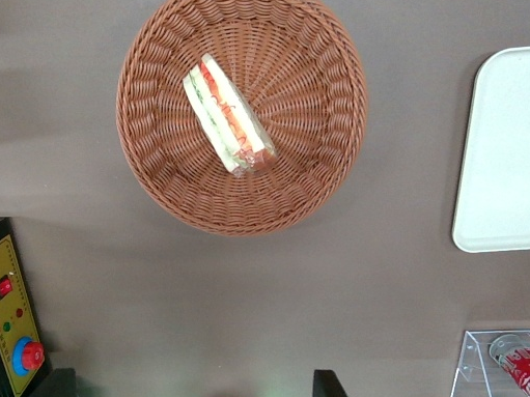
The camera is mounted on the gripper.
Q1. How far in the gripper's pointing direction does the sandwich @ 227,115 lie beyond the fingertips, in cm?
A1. 29.8 centimeters

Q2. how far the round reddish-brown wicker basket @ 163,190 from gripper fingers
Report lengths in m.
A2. 0.386 meters

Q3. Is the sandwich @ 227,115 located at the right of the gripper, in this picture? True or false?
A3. true

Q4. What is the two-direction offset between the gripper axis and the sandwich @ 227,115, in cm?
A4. right by 1.4 centimeters and up by 14.7 centimeters

